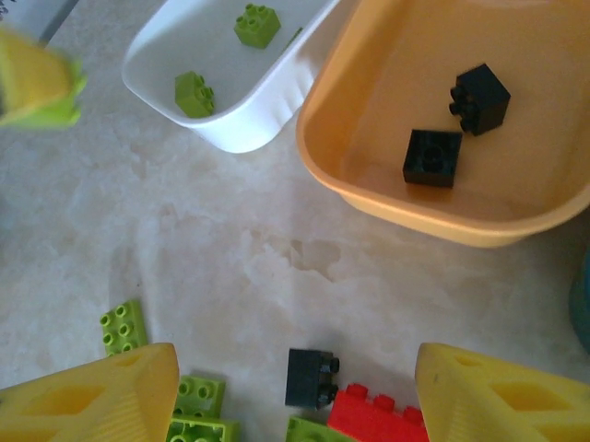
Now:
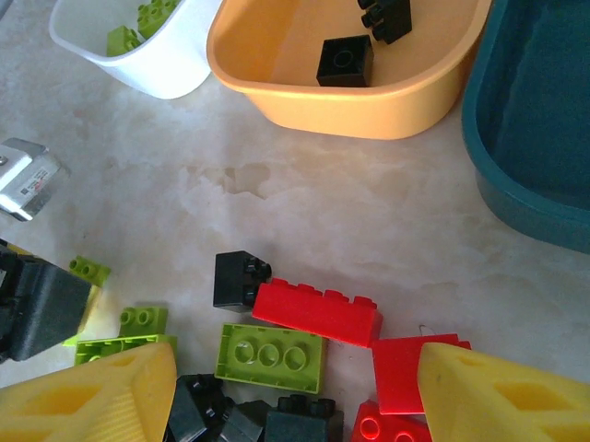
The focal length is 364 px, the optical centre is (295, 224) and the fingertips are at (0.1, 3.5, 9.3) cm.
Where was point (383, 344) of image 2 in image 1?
out of view
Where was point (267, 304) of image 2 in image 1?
[344, 417]
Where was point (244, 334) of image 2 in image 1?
[310, 430]
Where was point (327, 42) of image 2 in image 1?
[416, 132]
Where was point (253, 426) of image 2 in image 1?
out of view
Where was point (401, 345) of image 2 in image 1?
out of view
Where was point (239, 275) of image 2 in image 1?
[314, 376]
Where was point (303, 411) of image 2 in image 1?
out of view
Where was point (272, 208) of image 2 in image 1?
[341, 294]
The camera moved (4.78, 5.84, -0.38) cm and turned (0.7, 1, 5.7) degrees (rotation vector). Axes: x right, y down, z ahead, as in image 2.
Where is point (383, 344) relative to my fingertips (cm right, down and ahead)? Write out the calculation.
Same point in image 1: out of view, so can't triangulate
Depth ≈ 16.7 cm
Right of the camera = (x - centre x) * depth / focal length = (383 - 295) * 16.7 / 364 = 4.0 cm
Down from the camera = (y - centre y) * depth / focal length = (344 - 224) * 16.7 / 364 = 5.5 cm
Offset = (right, down, depth) - fingertips = (4.0, 5.5, 16.7) - (0.1, 3.5, 9.3) = (3.9, 2.0, 7.4) cm
If I closed now, would that point be between the fingertips? no
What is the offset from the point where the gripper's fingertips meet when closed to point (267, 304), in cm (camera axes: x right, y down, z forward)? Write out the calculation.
Same point in image 1: (344, 417)
Lens distortion: small
Without the rotation = (344, 417) rotated by (-0.7, -1, -5.7) degrees = (357, 417)
Shift in y = 417 - 304 = 113 px
Pixels from centre = 417 - 224 = 193 px
Depth = (focal length * move down - pixels from centre * move ahead) / shift = (364 * 5.84 - 193 * (-0.38)) / 113 = (2125.76 - (-73.34)) / 113 = 2199.1 / 113 = 19.5 cm
Right of the camera = (x - centre x) * depth / focal length = (267 - 295) * 19.5 / 364 = -1.5 cm
Down from the camera = (y - centre y) * depth / focal length = (304 - 224) * 19.5 / 364 = 4.3 cm
Offset = (right, down, depth) - fingertips = (-1.5, 4.3, 19.5) - (0.1, 3.5, 9.3) = (-1.6, 0.8, 10.2) cm
If I closed now, would that point be between the fingertips? no
